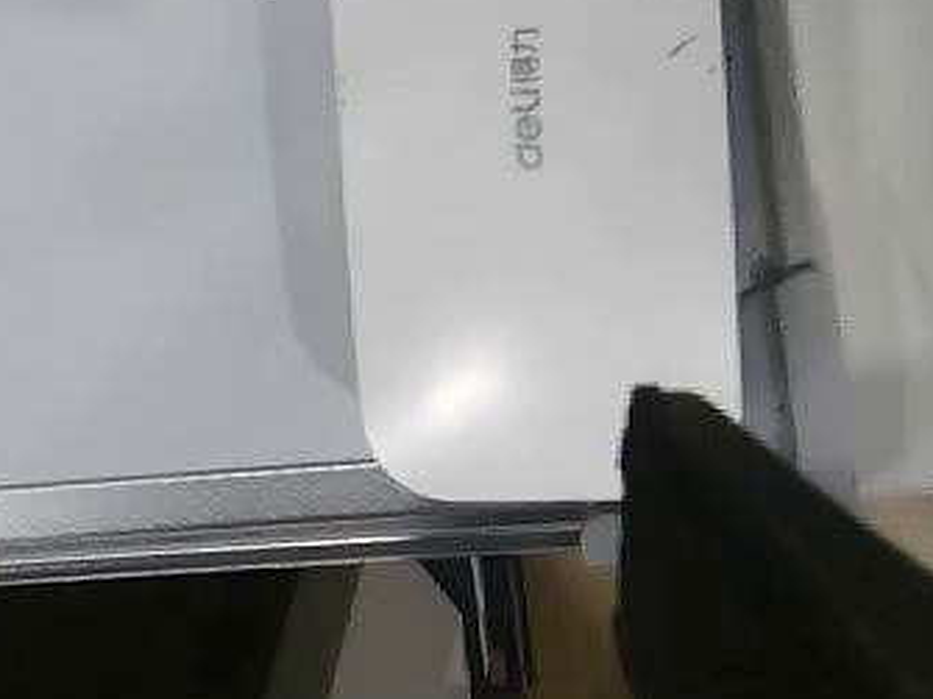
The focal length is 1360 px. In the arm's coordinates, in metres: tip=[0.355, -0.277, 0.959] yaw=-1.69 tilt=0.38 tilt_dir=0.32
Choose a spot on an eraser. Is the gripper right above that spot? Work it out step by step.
Eraser: at (522, 93)
Spot straight below the gripper: (371, 291)
Gap right in the picture ≈ 0.025 m
Gap up in the picture ≈ 0.033 m
Picture right, in the arm's axes = (cos(yaw), sin(yaw)) = (cos(-1.69), sin(-1.69)) = (-0.119, -0.993)
Picture up, in the arm's axes = (-sin(yaw), cos(yaw)) = (0.993, -0.119)
Move = gap right · picture right + gap up · picture up = 0.025 · (-0.119, -0.993) + 0.033 · (0.993, -0.119) = (0.030, -0.029) m
Goal = tip + move = (0.355, -0.277) + (0.030, -0.029) = (0.385, -0.306) m
Distance to move = √(0.030² + (-0.029)²) = 0.042 m
Lined up (within 0.02 m)? 0.042 ≥ 0.02, so no
